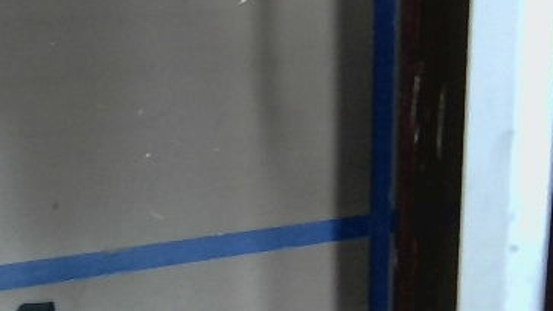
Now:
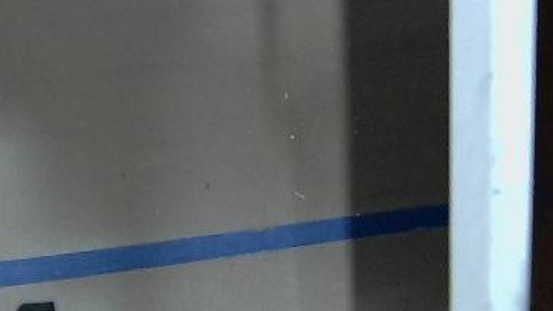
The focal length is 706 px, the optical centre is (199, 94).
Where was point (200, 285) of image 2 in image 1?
hidden
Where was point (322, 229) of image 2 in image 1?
[181, 249]
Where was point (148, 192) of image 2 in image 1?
out of view
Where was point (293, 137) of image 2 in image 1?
[150, 155]
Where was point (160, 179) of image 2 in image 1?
[3, 199]
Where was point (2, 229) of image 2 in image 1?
out of view
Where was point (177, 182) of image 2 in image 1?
[22, 202]
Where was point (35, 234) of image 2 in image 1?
out of view
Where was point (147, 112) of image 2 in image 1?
out of view
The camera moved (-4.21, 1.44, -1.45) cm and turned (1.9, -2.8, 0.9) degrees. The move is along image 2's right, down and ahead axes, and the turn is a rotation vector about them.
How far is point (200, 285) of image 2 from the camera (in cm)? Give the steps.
In image 1: hidden, so can't triangulate
Estimated depth ~ 27.8 cm
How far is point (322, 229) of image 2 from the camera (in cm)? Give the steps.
In image 1: (181, 249)
Lens distortion: small
Corrected for the turn = (181, 249) rotated by (-1.9, 2.8, -0.9) degrees = (218, 274)
Parallax in x = 218 - 322 = -104 px
Pixels from centre = 218 - 199 = 19 px
Depth = (focal length * move right - pixels from centre * move ahead) / parallax = (706 * (-4.21) - 19 * (-1.45)) / (-104) = (-2972.26 - (-27.55)) / (-104) = -2944.71 / (-104) = 28.3 cm
